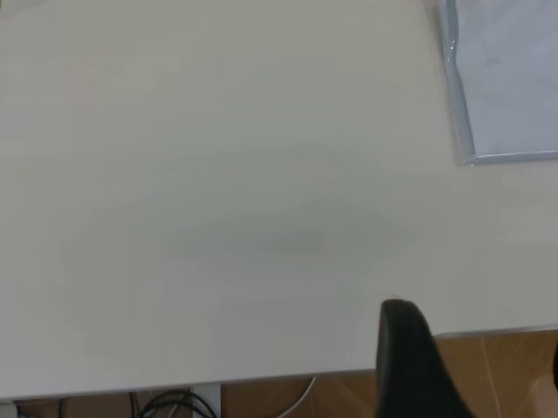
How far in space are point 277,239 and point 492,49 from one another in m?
0.317

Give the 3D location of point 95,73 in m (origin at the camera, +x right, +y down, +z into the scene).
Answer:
(-0.208, -0.156, 0.590)

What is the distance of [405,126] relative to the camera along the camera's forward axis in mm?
551

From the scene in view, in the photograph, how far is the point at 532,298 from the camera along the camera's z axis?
1.550 ft

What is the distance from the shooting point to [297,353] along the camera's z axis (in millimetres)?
458

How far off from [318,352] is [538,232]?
232 millimetres

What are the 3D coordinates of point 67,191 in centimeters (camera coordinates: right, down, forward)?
(-21.5, -2.4, 53.1)

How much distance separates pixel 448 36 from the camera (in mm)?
590

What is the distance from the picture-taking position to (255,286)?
485mm

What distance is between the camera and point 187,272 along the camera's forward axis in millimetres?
493

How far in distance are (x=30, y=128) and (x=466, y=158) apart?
448 mm

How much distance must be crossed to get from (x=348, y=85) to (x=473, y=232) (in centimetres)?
20.3

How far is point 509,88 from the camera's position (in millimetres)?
561

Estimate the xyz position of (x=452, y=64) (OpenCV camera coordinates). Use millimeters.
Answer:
(179, -162, 577)

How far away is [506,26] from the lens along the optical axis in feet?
1.943

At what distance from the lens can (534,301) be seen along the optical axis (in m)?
0.471

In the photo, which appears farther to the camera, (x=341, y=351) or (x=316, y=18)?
(x=316, y=18)

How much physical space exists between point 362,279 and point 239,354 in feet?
0.420

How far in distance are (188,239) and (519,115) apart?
13.93 inches
